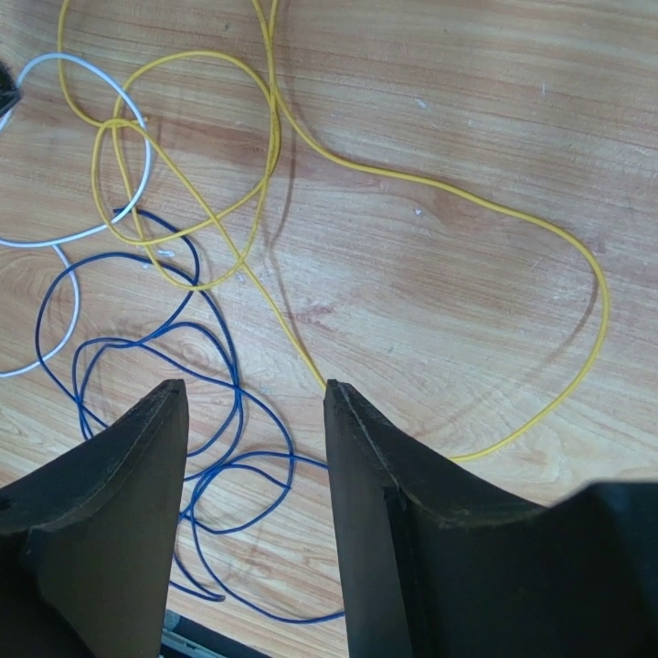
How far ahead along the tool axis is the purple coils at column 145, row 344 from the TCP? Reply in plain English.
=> 9.9 cm forward.
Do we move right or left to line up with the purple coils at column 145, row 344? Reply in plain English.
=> Looks like left.
